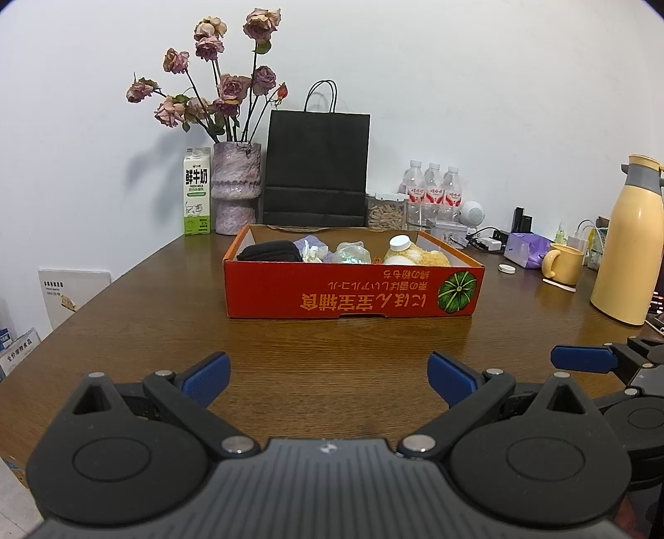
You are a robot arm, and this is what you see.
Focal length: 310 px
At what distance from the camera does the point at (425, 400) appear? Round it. approx. 25 cm
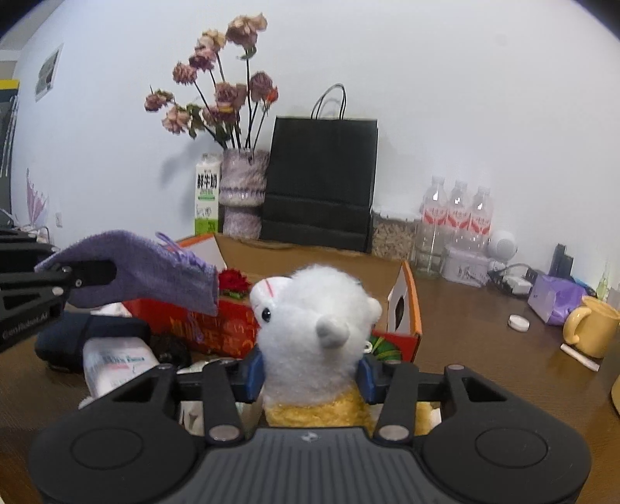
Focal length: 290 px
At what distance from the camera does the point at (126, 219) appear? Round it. approx. 99 cm
